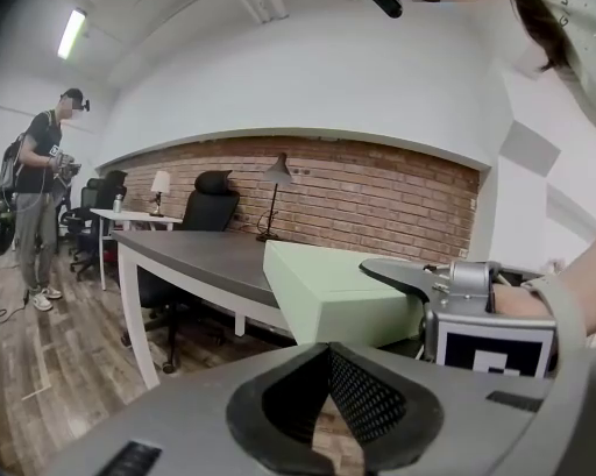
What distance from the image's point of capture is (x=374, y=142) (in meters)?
0.90

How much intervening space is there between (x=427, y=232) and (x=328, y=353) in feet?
3.43

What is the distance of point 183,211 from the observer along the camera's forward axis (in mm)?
1459

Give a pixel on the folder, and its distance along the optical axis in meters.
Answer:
(327, 286), 0.132 meters

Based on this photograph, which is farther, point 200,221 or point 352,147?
point 200,221

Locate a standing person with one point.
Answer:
(42,189)

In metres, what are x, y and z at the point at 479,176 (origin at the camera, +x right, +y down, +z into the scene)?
(1.083, -0.417, 0.715)

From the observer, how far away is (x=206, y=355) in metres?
0.92

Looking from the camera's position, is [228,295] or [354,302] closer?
[354,302]

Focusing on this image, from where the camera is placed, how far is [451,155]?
704 mm

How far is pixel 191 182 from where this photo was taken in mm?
1431

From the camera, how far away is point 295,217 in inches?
43.62

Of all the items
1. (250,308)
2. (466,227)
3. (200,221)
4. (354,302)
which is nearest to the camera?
(354,302)

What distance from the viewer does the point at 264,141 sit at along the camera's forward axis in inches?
46.82

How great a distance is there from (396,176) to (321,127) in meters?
0.51

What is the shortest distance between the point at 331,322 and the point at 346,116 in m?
1.09

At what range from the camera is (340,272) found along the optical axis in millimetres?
183

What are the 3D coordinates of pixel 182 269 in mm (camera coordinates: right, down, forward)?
(-225, 56, 315)

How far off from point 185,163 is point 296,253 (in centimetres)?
174.3
